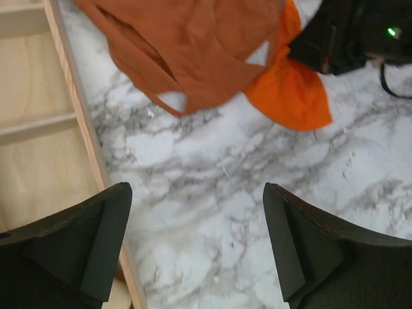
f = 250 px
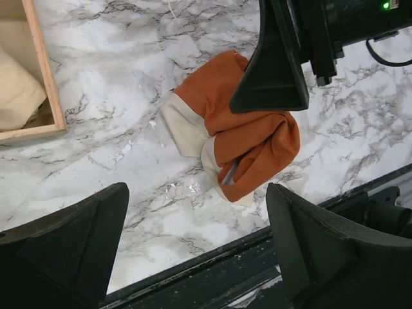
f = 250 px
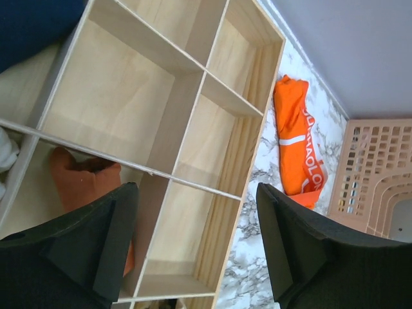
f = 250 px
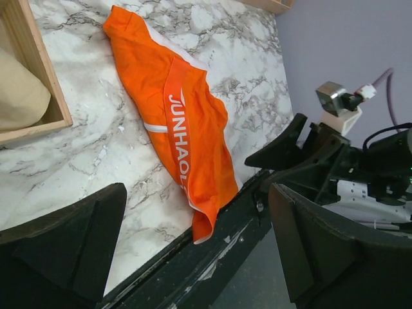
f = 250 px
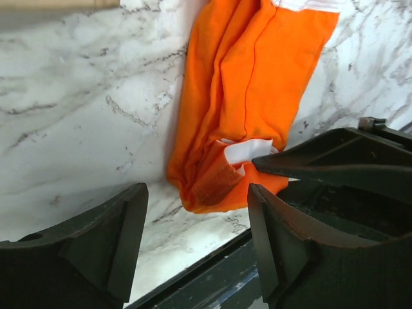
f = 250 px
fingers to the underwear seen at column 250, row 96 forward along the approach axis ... 4.9 cm
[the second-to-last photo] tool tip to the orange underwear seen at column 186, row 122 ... 21.1 cm
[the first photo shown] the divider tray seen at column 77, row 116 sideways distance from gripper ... Left by 12.0 cm
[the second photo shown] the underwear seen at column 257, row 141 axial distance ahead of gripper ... 9.6 cm
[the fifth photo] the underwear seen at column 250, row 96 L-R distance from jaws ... Right by 3.3 cm
